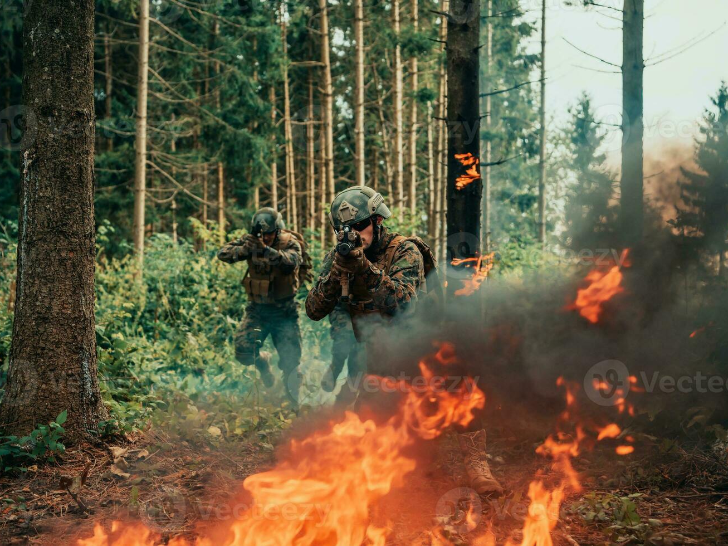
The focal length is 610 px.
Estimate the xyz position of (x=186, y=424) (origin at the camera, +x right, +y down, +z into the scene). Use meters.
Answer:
(-1.75, 1.50, 5.95)

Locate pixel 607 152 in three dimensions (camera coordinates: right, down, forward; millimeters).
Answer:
(3634, -1798, 9154)

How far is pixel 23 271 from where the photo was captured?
190 inches

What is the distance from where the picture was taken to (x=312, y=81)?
2372 cm

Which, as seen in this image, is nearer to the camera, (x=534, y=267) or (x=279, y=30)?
(x=534, y=267)

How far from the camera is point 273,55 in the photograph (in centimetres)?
1836

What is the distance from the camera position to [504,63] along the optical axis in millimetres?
27602

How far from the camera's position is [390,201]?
19574mm

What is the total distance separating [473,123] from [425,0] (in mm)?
13419

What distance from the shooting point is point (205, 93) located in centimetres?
2239

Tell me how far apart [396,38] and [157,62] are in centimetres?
996

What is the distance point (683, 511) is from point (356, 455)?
8.00ft

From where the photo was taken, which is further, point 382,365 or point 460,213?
point 460,213

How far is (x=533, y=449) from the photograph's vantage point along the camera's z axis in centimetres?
597

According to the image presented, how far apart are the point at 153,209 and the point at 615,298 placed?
1658 cm

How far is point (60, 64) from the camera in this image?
4.83 m

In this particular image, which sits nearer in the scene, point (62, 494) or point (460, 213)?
point (62, 494)

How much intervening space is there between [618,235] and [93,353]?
6005mm

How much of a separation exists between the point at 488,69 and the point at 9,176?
732 inches

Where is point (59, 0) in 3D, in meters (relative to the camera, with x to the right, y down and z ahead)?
(-2.45, -2.19, 4.83)

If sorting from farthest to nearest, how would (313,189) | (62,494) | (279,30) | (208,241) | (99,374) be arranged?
(313,189), (279,30), (208,241), (99,374), (62,494)

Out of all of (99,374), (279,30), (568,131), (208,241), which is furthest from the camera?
(568,131)

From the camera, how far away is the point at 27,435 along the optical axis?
4.74 meters
